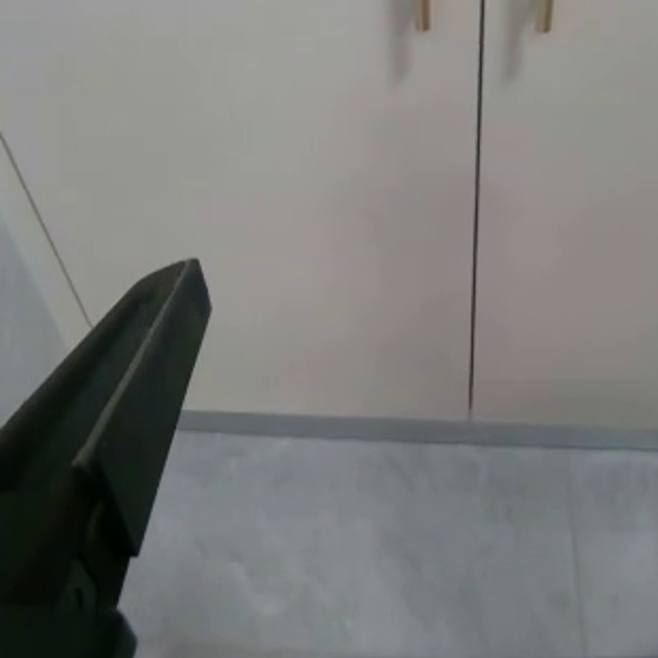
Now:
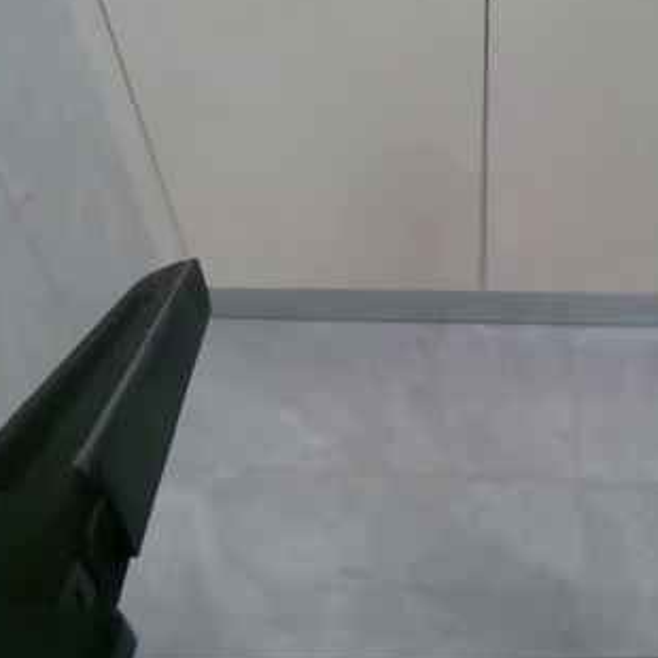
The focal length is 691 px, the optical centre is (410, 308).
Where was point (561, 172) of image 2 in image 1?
[570, 299]
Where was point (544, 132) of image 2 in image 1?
[551, 255]
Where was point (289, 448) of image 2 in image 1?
[231, 618]
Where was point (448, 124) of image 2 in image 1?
[430, 242]
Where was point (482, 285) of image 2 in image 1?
[469, 412]
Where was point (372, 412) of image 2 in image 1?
[335, 566]
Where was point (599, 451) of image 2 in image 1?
[609, 629]
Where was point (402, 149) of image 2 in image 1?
[371, 269]
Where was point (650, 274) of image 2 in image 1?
out of view
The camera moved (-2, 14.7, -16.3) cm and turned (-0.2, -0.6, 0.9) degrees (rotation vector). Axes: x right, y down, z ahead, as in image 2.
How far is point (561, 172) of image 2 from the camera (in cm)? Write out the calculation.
Same point in image 1: (570, 299)
Lens distortion: small
Without the rotation = (570, 299) rotated by (0.2, 0.6, -0.9) degrees = (577, 294)
Parallax in y = 294 - 172 = 122 px
Pixels from centre = 294 - 308 = -14 px
Depth = (focal length * move down - pixels from centre * move ahead) / parallax = (691 * 14.7 - (-14) * (-16.3)) / 122 = (10157.7 - 228.2) / 122 = 9929.5 / 122 = 81.4 cm
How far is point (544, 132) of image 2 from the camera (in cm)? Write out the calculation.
Same point in image 1: (551, 255)
Lens distortion: small
Without the rotation = (551, 255) rotated by (0.2, 0.6, -0.9) degrees = (558, 250)
Parallax in y = 250 - 132 = 118 px
Pixels from centre = 250 - 308 = -58 px
Depth = (focal length * move down - pixels from centre * move ahead) / parallax = (691 * 14.7 - (-58) * (-16.3)) / 118 = (10157.7 - 945.4) / 118 = 9212.3 / 118 = 78.1 cm
